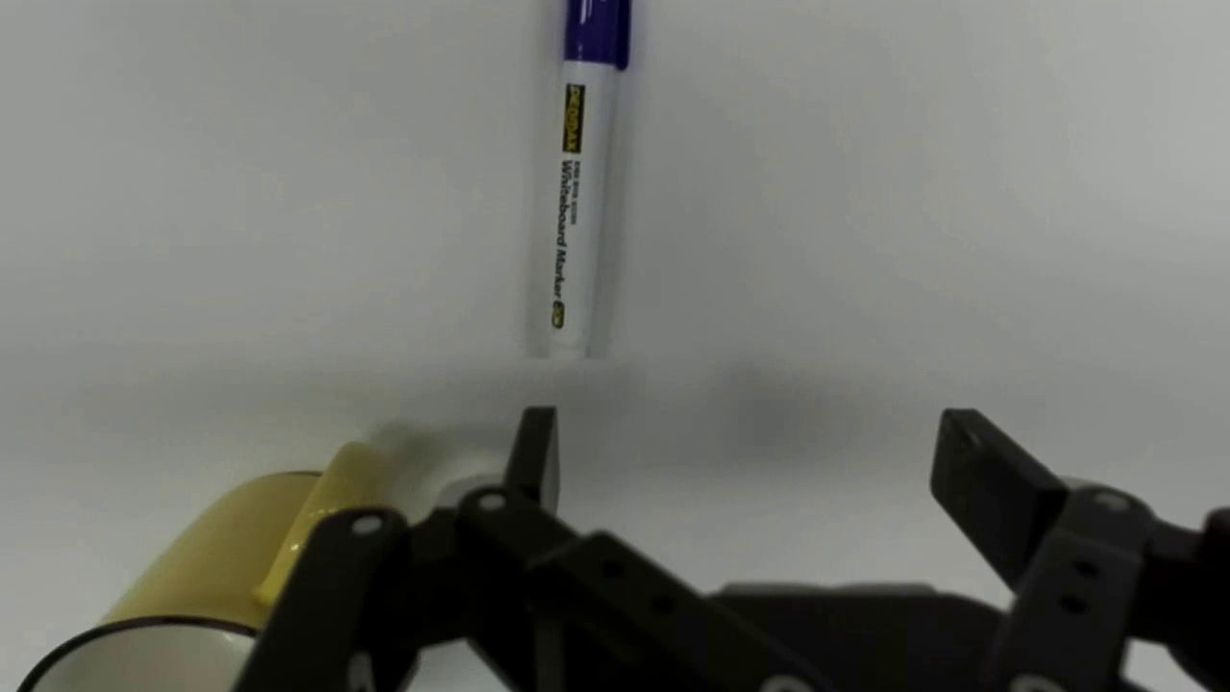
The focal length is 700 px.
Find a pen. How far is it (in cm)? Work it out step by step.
Pixel: (596, 35)
Edges: (552, 175), (605, 180)
Apparent size = sqrt((605 - 552)^2 + (180 - 175)^2) = 53 px
True size ≈ 1.6 cm
Depth = focal length * true size / apparent size = 700 * 1.6 / 53 = 21.1 cm
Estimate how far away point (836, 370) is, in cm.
25.9
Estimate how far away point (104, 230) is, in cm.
22.6
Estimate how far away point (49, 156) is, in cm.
21.8
